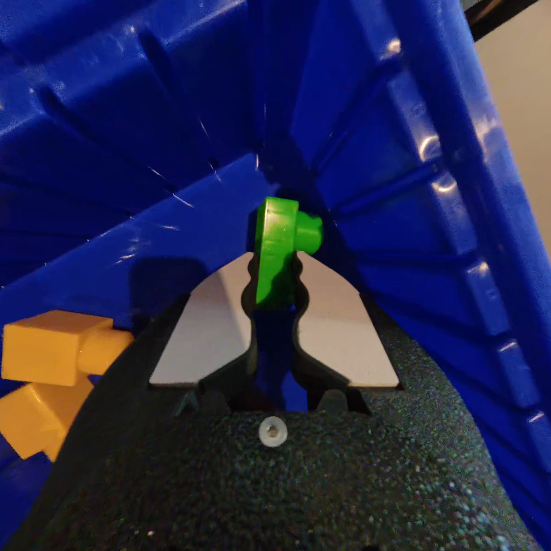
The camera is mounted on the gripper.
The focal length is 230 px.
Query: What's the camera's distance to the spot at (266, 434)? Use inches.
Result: 2.0 inches, roughly.
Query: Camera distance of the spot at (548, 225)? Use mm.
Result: Its depth is about 175 millimetres.
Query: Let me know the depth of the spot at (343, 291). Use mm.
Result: Looks like 95 millimetres.
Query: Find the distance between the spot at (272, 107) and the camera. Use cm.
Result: Depth: 11.8 centimetres.
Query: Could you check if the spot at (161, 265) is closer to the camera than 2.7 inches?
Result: nope
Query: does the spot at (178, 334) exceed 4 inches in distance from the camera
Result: nope
